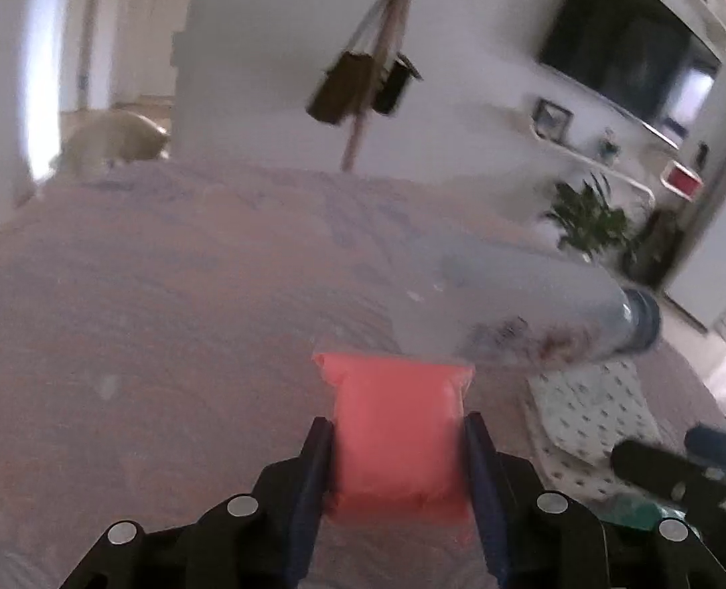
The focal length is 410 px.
Is the distance from the camera to the spot at (230, 74) greater than the distance to the spot at (548, 197)?
No.

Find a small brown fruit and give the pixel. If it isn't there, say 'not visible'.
not visible

Is the spot at (334, 509) or is the spot at (103, 324) the farther one from the camera?
The spot at (103, 324).

